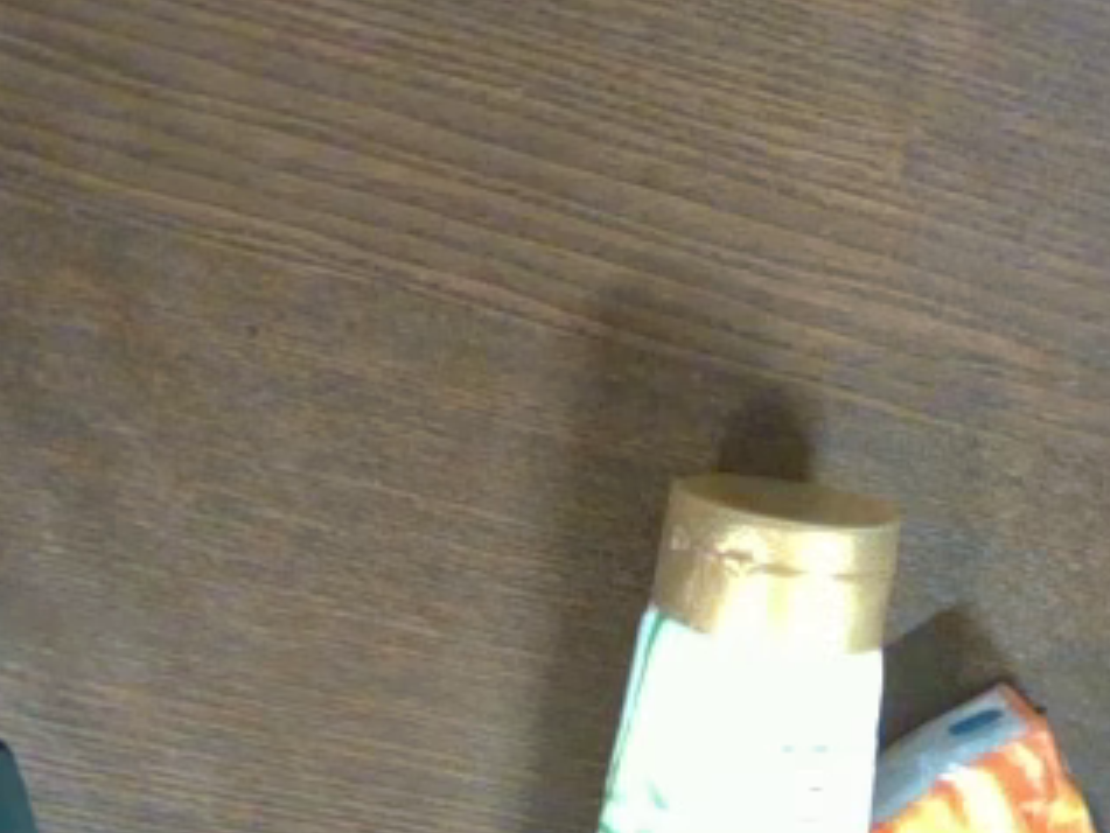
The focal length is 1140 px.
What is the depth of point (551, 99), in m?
0.25
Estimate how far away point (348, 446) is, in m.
0.26
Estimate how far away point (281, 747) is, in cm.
26.1
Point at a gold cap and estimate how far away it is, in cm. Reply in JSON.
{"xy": [775, 572], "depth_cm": 21.7}
